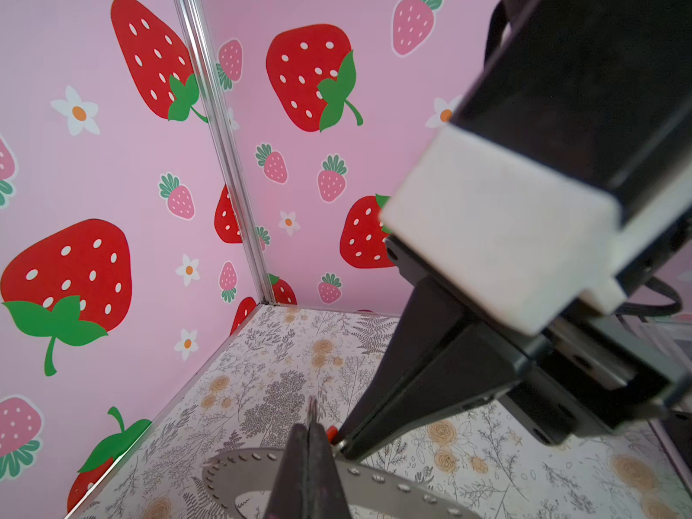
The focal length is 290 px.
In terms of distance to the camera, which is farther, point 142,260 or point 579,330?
point 142,260

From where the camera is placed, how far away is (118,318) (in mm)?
448

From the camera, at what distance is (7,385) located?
31.3 cm

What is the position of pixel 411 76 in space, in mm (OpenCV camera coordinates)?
(107, -293, 531)

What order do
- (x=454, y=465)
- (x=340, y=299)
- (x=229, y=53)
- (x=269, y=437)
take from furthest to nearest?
(x=340, y=299), (x=229, y=53), (x=269, y=437), (x=454, y=465)

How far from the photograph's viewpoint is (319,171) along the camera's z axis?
648 millimetres

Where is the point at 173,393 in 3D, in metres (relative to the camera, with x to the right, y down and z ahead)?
(-0.355, 0.258, 0.544)

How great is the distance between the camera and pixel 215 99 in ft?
2.080

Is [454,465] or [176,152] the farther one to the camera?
[176,152]

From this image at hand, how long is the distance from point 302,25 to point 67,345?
0.641 meters

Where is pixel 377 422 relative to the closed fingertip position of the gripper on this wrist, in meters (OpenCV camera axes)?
(0.025, 0.007, 0.027)

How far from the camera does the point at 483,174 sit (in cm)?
5.1

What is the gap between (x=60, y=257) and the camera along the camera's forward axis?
1.226ft

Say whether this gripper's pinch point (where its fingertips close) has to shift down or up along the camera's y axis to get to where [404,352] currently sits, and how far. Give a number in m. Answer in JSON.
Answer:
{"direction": "up", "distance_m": 0.019}

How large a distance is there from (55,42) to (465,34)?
606 millimetres

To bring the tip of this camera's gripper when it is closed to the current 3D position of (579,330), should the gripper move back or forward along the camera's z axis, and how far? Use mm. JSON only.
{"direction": "forward", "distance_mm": 18}

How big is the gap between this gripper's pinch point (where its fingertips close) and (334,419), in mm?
411

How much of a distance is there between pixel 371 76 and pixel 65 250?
22.39 inches

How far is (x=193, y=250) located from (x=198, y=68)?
0.369 meters

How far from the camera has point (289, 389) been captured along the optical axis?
52.0 centimetres

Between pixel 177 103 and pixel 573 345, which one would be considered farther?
pixel 177 103

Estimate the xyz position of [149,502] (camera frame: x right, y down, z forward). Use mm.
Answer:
(-278, 322, 363)

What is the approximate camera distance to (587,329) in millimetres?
107

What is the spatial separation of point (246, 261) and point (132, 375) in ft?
1.223

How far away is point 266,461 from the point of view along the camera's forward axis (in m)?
0.112

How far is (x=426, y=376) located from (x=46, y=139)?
553mm

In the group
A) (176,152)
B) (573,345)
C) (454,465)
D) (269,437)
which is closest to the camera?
(573,345)
